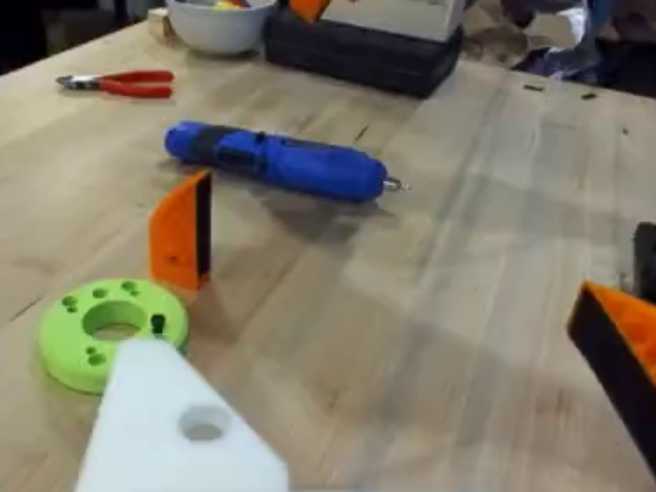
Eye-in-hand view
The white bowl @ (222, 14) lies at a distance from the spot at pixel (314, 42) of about 4.8 in.
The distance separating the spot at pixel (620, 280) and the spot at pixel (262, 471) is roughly 18.7 in.
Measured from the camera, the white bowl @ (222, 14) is 31.3 in away.
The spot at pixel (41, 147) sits 23.4 in from the camera.
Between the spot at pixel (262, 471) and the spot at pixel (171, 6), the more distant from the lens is the spot at pixel (171, 6).
